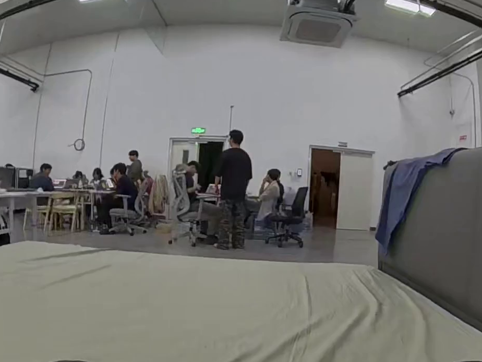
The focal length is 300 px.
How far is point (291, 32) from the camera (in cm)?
389.8
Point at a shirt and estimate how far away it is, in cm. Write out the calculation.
Location: (233, 167)
Opposite edges: (233, 147), (233, 199)
Size in pixels = 199 - 147 = 52 px
Physical size ≈ 72.3 cm
Distance from the camera = focal length × physical size / size in pixels = 300 × 72.3 / 52 = 417.1 cm
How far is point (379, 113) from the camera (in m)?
7.25
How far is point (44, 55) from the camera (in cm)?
650.0
